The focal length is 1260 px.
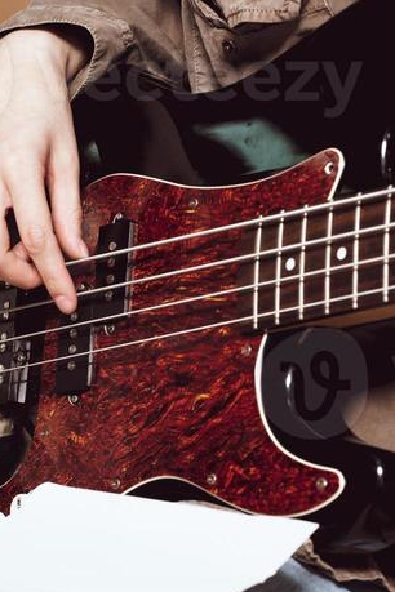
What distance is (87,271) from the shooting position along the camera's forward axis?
0.86 m

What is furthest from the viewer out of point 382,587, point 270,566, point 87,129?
point 87,129

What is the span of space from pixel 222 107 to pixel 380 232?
0.18 meters

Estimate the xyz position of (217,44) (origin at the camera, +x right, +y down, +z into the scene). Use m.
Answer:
(0.01, -0.18, 0.94)

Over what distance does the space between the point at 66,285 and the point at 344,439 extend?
0.76 feet

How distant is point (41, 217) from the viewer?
848mm

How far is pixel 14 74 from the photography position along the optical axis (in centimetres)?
92

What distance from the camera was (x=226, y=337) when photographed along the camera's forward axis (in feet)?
2.53

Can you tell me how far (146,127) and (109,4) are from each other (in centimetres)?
17

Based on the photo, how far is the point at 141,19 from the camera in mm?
1013

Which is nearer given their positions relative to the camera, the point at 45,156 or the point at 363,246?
the point at 363,246

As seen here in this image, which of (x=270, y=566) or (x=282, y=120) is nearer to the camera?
(x=270, y=566)

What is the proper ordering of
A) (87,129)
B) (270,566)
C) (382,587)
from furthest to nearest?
(87,129) → (382,587) → (270,566)

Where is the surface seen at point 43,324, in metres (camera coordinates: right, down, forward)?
(-0.11, 0.02, 0.88)

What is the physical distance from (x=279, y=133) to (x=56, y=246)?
6.7 inches

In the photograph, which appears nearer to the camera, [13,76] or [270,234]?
[270,234]

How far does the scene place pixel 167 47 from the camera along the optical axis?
102cm

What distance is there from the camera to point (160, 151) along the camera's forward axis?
857 millimetres

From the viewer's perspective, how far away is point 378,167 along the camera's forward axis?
738 mm

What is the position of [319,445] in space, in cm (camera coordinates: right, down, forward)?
(7, 8, 71)

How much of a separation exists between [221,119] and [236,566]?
0.31m

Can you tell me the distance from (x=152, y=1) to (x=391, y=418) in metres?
0.44

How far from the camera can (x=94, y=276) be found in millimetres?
855
